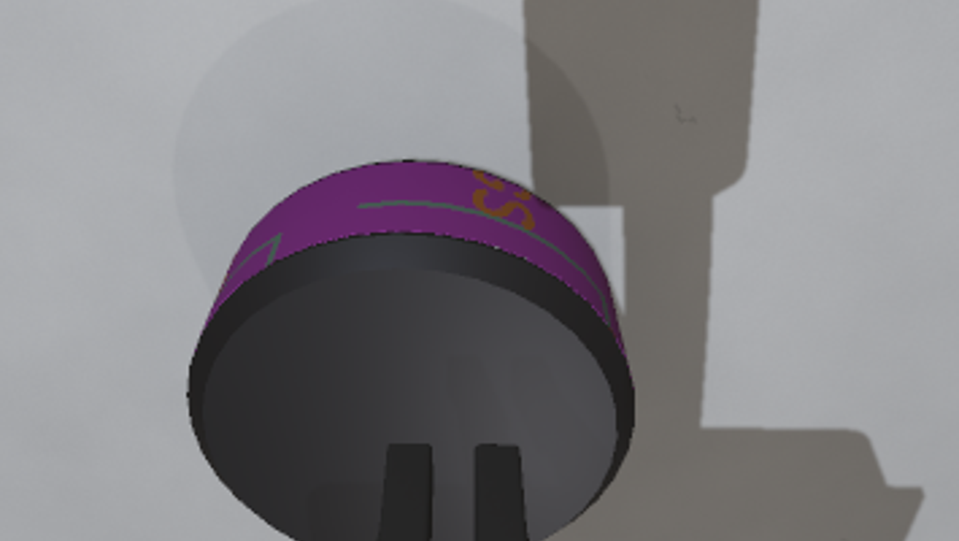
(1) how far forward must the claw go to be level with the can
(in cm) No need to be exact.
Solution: Approx. 4 cm.
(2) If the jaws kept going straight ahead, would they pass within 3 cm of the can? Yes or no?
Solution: Yes
